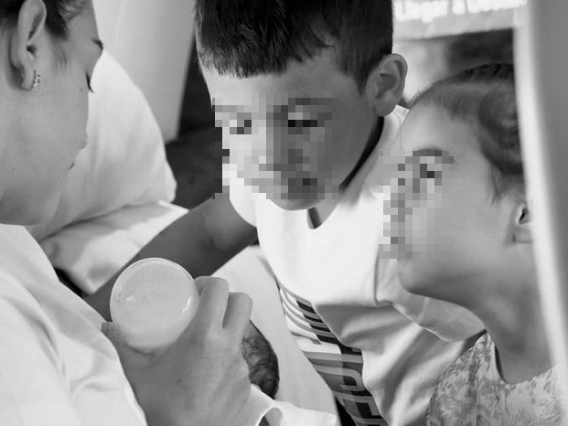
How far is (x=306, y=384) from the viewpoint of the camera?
1.40 metres

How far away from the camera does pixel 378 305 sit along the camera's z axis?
47.4 inches

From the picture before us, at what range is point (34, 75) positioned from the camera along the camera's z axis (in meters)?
0.78

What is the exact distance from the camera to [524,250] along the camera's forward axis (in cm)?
100

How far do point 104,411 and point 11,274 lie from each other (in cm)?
14

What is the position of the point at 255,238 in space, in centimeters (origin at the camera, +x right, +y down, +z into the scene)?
(-4, 4, 155)

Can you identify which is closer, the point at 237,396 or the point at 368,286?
the point at 237,396

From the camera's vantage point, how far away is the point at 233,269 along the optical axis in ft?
5.23

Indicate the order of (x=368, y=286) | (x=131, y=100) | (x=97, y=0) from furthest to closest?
1. (x=97, y=0)
2. (x=131, y=100)
3. (x=368, y=286)

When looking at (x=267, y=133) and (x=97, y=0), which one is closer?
(x=267, y=133)

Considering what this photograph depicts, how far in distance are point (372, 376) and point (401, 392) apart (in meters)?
0.04

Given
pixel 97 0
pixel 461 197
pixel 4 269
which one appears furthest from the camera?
pixel 97 0

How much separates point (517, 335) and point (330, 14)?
1.35ft

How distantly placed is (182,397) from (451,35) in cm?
166

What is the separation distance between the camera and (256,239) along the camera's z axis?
69.4 inches

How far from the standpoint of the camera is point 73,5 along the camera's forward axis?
0.83 meters

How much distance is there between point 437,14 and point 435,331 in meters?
1.28

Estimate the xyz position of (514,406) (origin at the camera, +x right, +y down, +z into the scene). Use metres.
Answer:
(0.23, 0.19, 1.00)

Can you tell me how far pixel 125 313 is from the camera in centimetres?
87

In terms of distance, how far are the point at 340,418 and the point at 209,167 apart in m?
0.76

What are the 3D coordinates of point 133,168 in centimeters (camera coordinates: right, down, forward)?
(-25, -8, 166)

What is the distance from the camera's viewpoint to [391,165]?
1.03 metres

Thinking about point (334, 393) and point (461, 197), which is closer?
point (461, 197)
